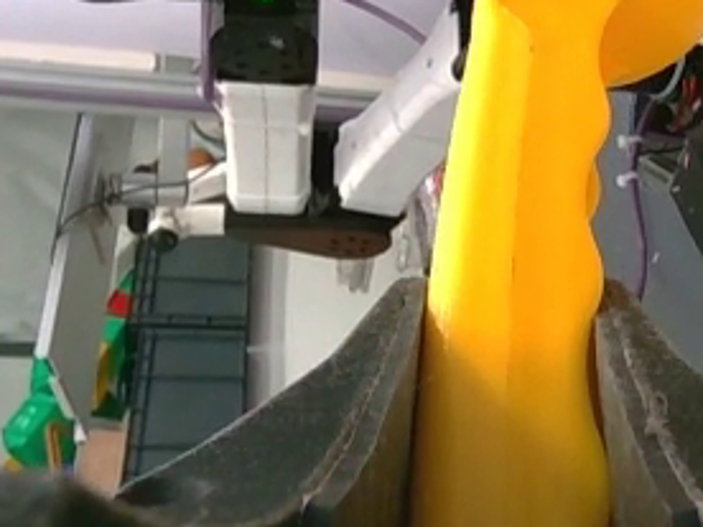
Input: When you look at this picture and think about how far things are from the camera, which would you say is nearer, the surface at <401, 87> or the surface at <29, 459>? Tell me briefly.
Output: the surface at <401, 87>
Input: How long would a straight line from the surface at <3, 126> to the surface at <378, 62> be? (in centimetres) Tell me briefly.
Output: roughly 336.1 cm
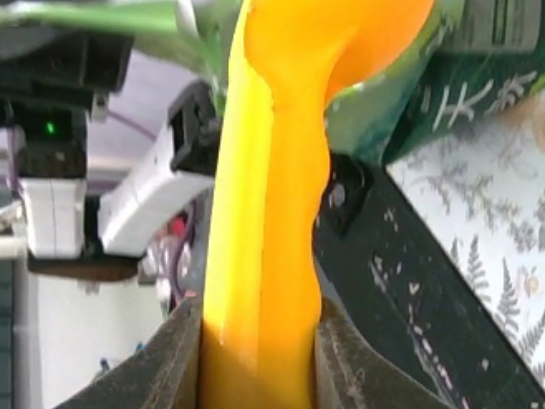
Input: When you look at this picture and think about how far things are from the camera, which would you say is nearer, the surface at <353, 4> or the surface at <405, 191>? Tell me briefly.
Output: the surface at <353, 4>
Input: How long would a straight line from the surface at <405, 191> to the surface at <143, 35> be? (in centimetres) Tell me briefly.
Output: roughly 27.1 cm
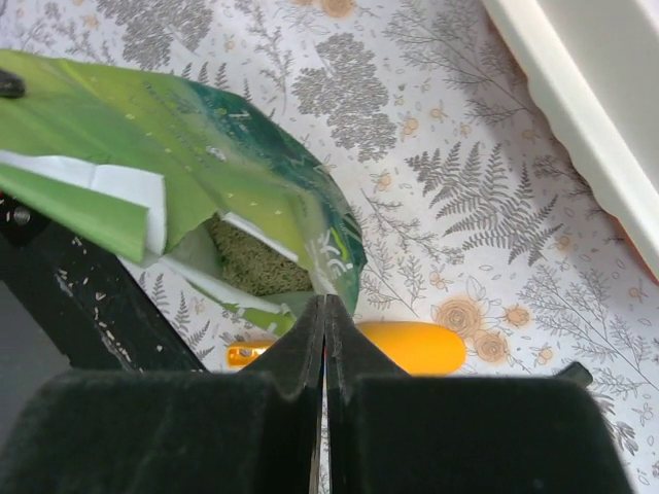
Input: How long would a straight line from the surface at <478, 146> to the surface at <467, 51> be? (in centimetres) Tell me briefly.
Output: roughly 9.1 cm
